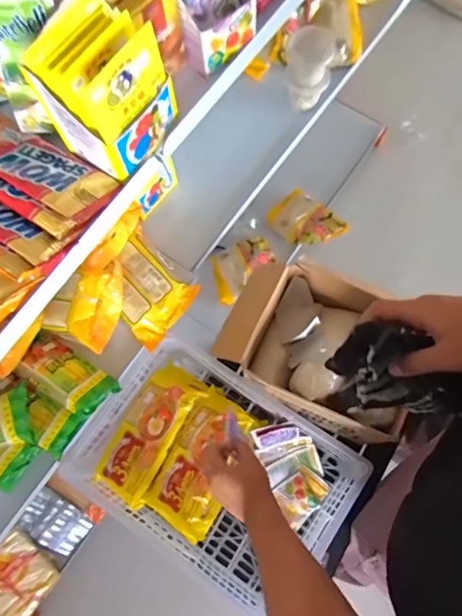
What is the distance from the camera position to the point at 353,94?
6.808 ft

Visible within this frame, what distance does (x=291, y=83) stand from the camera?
907mm

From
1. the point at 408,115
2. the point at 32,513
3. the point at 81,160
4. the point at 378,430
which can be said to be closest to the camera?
the point at 81,160

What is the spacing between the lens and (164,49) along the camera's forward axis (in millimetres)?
535

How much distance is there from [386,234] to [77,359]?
1985 mm

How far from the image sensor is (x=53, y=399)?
2.463 ft

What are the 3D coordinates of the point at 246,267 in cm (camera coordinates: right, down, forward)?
(4.6, -11.5, 128.6)

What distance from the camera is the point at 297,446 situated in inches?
32.77

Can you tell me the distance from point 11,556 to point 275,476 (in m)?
0.665

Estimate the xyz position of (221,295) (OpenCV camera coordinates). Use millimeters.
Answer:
(-25, -32, 1256)

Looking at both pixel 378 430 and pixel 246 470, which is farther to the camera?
pixel 378 430

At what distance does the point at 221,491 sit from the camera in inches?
22.62

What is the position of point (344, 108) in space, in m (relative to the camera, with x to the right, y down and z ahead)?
(0.389, -0.678, 1.542)

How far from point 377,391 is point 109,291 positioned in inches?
18.74

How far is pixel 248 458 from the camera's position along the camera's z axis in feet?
1.997

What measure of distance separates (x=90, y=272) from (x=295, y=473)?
0.524 meters

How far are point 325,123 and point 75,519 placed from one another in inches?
58.30

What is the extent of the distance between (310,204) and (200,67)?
2.592 ft

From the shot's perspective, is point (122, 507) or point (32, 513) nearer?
point (122, 507)

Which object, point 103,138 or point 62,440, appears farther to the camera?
point 62,440

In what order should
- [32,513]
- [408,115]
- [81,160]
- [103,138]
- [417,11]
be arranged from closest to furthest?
1. [103,138]
2. [81,160]
3. [32,513]
4. [417,11]
5. [408,115]

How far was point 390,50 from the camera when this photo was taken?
6.233ft

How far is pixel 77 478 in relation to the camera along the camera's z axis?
2.546 ft
